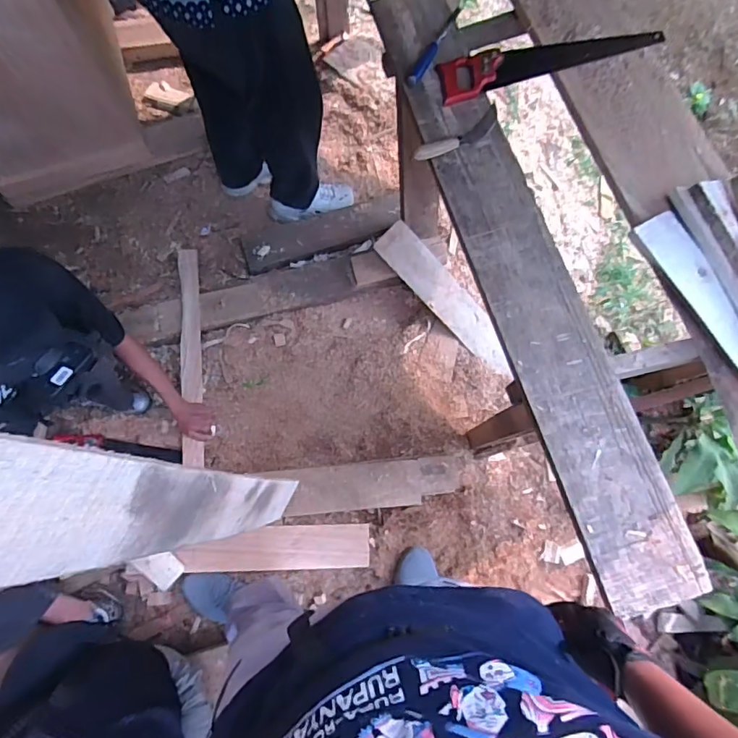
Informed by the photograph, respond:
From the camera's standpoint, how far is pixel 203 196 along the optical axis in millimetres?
1635

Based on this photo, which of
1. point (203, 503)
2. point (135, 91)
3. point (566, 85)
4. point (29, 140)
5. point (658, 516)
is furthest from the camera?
point (135, 91)

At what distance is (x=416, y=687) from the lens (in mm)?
319

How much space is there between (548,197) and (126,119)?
5.171 ft

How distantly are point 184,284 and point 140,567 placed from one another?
0.761 metres

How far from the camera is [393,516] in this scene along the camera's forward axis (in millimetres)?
1364

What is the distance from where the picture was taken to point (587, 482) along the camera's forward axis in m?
0.790

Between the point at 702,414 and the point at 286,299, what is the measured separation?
1178mm

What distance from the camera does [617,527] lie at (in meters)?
0.772

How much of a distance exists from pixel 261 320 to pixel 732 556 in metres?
1.440

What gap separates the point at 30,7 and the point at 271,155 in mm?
597

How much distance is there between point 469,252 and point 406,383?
2.145ft

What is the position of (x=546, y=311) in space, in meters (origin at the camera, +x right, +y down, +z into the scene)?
(0.299, -0.097, 0.849)

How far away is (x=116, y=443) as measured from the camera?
4.570 feet

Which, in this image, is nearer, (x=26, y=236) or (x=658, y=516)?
(x=658, y=516)

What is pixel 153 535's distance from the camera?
442mm

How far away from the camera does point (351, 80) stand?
1714 millimetres

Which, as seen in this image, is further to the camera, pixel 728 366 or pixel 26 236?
pixel 26 236

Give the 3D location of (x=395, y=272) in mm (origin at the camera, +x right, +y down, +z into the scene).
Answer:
(80, -292, 1523)

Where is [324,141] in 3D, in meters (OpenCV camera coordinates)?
(-0.154, -0.789, 1.749)

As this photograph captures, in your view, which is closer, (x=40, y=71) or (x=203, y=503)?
(x=203, y=503)

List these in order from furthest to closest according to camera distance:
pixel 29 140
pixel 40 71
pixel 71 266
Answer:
pixel 71 266 → pixel 29 140 → pixel 40 71

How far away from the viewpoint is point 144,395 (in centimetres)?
141.4
